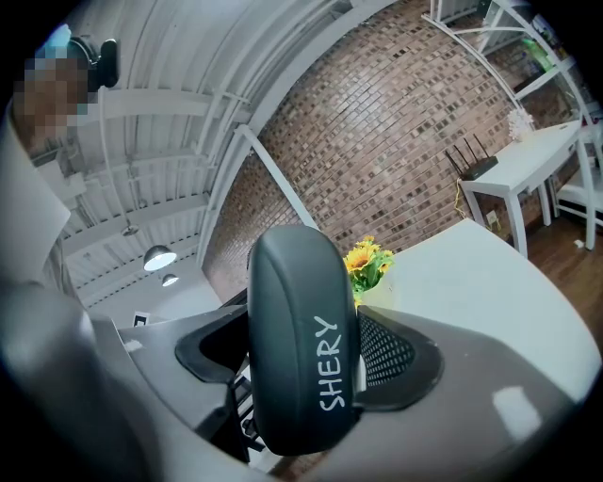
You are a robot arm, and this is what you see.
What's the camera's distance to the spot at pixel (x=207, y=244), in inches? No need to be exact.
128 in
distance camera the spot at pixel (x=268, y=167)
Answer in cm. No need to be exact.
134 cm
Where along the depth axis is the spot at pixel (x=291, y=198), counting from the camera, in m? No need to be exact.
1.32 m
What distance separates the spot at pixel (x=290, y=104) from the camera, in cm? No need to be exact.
111 cm
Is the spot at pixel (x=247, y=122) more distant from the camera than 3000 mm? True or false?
False
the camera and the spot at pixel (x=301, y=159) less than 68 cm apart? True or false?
False
